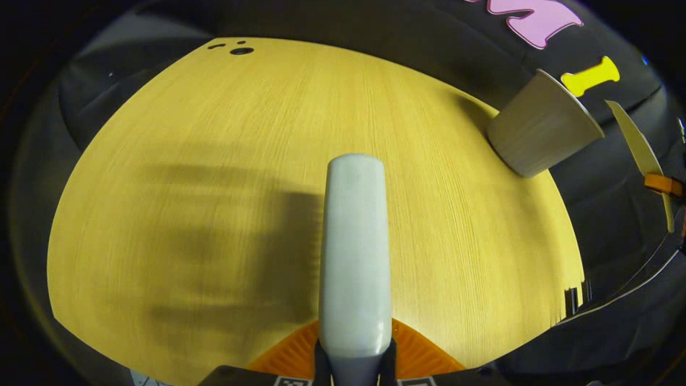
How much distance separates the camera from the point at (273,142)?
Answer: The camera is 25.6 centimetres from the point at (273,142).
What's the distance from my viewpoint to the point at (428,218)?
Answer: Its depth is about 25.7 centimetres.
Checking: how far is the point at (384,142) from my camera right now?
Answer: The depth is 30.8 centimetres.
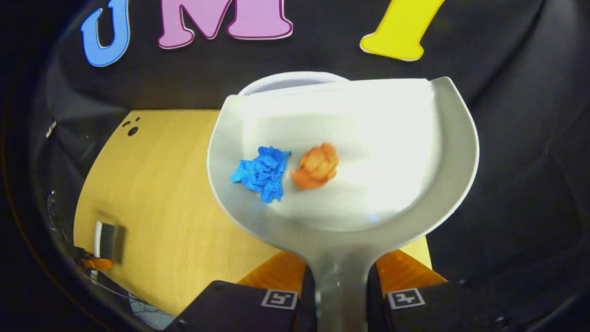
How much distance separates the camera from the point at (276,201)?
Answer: The camera is 16.5 centimetres from the point at (276,201).
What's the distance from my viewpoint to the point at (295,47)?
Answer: Its depth is about 28.6 centimetres.
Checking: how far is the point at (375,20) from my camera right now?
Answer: The depth is 20.8 centimetres.
